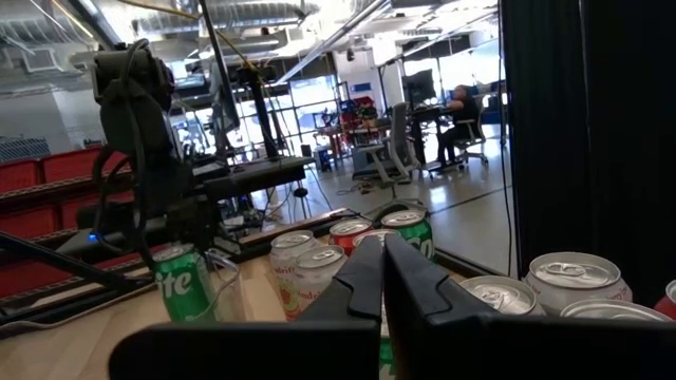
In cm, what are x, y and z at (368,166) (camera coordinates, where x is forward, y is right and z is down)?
(392.8, 31.7, -27.8)

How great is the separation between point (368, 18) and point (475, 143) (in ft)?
6.895

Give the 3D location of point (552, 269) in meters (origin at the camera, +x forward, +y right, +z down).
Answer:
(0.250, 0.156, 0.058)

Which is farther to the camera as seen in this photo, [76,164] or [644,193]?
[76,164]

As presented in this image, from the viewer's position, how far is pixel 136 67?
407 mm

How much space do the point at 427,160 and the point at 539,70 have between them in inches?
130.43

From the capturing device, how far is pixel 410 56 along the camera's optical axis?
4805 mm

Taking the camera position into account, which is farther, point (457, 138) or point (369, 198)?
point (457, 138)

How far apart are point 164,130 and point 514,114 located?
1477 mm

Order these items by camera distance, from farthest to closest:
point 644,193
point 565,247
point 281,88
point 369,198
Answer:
point 281,88 → point 369,198 → point 565,247 → point 644,193

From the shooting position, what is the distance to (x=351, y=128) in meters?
4.675

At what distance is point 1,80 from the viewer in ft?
11.147

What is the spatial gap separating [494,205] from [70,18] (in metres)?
4.485

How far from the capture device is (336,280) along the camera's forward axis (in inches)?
2.94

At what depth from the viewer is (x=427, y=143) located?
4553mm

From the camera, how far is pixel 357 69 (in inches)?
192.13

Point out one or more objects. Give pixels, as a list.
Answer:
- cans (365, 239)

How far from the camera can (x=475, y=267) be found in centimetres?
49.2
